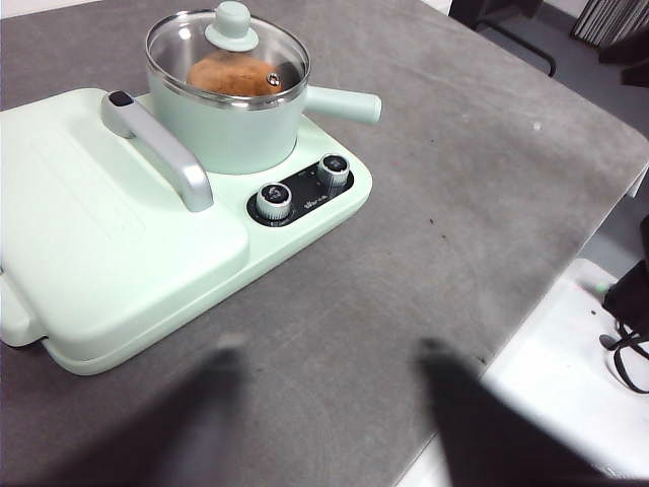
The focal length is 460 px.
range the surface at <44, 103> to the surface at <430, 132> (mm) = 494
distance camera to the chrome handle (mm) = 377
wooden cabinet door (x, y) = no wooden cabinet door in view
